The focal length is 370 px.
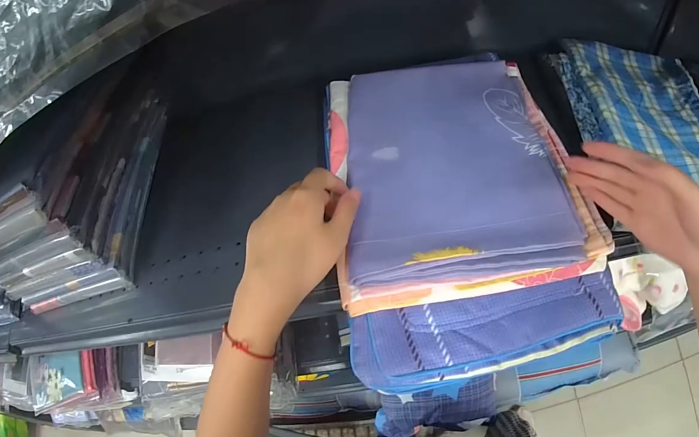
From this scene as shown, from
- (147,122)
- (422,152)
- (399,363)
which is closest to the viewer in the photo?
(399,363)

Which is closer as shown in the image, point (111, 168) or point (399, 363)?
point (399, 363)

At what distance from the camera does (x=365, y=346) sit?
0.29 meters

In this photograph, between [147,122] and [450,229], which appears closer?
[450,229]

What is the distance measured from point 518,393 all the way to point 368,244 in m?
0.91

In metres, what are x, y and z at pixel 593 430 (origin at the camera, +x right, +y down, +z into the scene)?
(0.926, 0.815, 1.035)

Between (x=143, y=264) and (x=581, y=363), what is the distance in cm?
113.4

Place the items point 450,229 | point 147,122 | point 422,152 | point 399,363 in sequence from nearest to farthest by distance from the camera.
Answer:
point 399,363 < point 450,229 < point 422,152 < point 147,122

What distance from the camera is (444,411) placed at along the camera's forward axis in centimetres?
72.4

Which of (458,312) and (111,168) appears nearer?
(458,312)

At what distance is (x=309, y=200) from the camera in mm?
286

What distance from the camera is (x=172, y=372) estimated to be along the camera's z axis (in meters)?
0.51

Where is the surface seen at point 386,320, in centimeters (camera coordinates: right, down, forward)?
(2.9, 8.3, 29.4)

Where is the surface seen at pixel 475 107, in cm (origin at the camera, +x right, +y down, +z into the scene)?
(13.3, -12.5, 37.9)

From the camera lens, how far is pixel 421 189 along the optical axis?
339 millimetres

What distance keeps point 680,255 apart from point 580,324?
0.11 metres

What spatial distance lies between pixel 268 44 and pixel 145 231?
1.232 feet

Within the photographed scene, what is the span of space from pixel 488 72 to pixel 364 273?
28.9 cm

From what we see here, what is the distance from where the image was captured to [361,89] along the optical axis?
427 millimetres

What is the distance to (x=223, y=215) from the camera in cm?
43.8

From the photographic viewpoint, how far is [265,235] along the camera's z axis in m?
0.28

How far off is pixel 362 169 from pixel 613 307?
0.873ft

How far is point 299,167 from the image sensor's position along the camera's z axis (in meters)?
0.48
